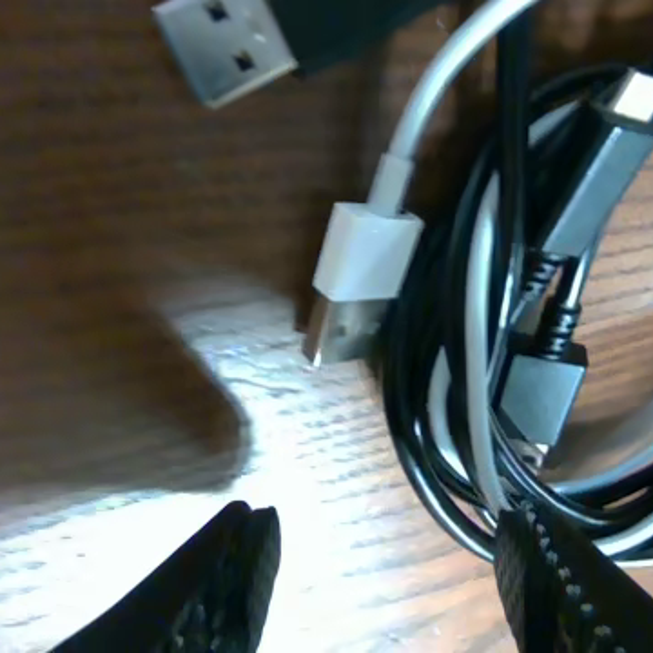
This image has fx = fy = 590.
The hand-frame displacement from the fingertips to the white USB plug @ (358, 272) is 0.00 metres to the left, 0.04 metres up and 0.01 metres forward.
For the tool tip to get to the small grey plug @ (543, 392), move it 0.03 metres to the right, 0.01 metres up and 0.02 metres forward.
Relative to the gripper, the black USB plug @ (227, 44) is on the left.
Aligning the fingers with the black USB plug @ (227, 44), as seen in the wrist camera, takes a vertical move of 0.07 metres up.
